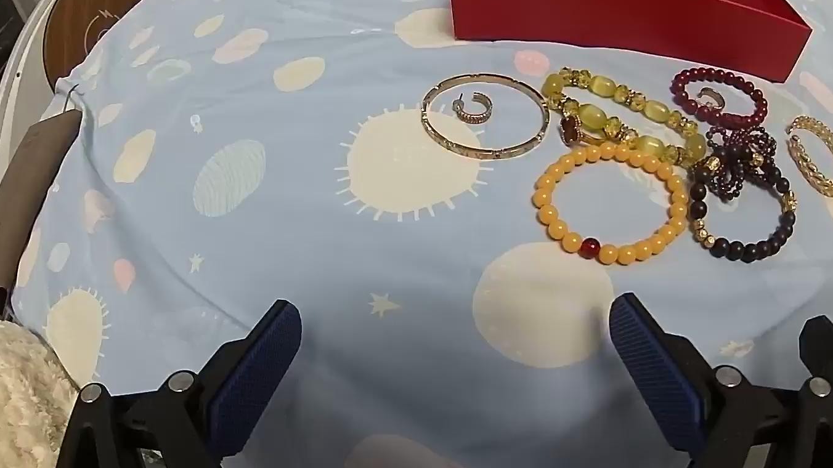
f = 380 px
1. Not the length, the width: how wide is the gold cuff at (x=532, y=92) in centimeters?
6.2 cm.
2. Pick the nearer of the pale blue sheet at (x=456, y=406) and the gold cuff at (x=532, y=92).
The pale blue sheet.
